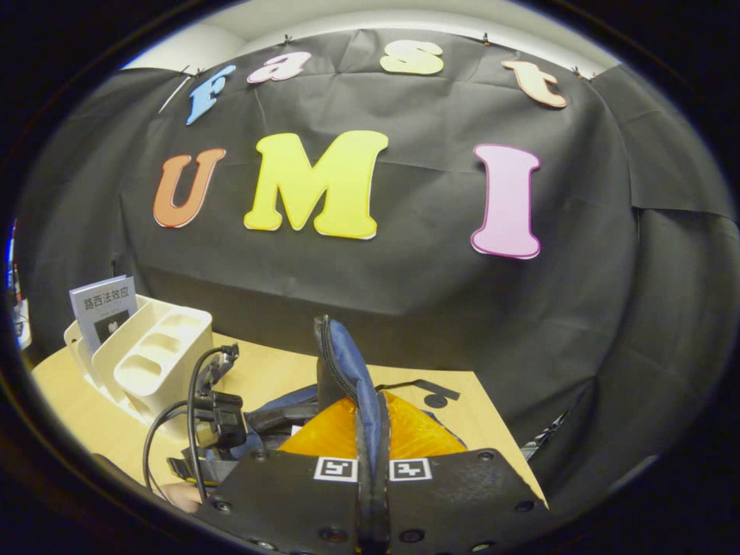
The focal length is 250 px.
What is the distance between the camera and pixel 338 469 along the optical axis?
5.7 cm

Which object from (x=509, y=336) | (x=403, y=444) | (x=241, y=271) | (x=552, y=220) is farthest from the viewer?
(x=241, y=271)

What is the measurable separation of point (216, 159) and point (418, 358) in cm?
89.2

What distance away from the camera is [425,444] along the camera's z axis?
3.00 inches

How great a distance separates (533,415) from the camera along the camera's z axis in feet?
1.757

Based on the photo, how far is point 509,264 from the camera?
1.618ft

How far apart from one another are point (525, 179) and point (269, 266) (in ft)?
2.135

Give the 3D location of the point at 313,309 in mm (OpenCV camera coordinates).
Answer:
(-135, 84, 592)

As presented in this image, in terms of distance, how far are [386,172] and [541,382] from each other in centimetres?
73.6

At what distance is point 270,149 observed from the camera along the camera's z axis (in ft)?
1.882

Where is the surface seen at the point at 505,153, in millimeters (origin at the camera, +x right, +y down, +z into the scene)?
(304, -330, 453)

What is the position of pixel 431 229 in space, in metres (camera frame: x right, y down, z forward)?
(0.130, -0.119, 0.521)

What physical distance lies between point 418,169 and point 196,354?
0.598 m

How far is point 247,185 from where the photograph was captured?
1.969ft

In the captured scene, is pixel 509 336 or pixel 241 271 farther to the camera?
pixel 241 271

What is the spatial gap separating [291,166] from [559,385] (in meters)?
0.987

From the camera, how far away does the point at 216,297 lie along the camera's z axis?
639 millimetres

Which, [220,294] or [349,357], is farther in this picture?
[220,294]

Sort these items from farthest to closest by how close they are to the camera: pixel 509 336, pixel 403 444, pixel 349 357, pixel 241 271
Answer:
pixel 241 271 → pixel 509 336 → pixel 349 357 → pixel 403 444

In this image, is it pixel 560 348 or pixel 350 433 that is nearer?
pixel 350 433

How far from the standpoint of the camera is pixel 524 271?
1.616ft

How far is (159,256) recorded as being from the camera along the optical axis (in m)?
0.641

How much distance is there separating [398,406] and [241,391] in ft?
1.555
